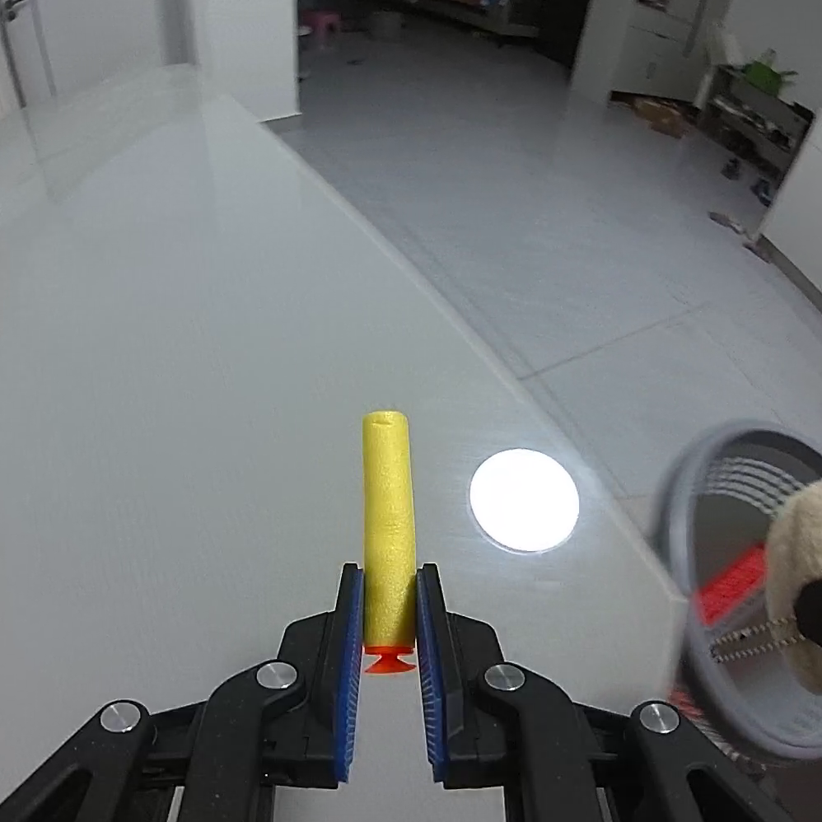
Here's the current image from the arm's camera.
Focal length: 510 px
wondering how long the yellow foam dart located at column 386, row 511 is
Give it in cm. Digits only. 7.1
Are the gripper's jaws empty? No, they are holding something.
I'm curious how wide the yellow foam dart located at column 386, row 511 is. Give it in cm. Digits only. 1.3
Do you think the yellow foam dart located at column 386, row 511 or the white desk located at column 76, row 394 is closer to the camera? yellow foam dart
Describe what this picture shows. A black gripper with blue pads holds a yellow foam dart with an orange tip over a glossy white surface, with a basket to the right and a tiled floor beyond.
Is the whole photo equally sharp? No, the basket on the right is blurred while the gripper in front looks fairly sharp.
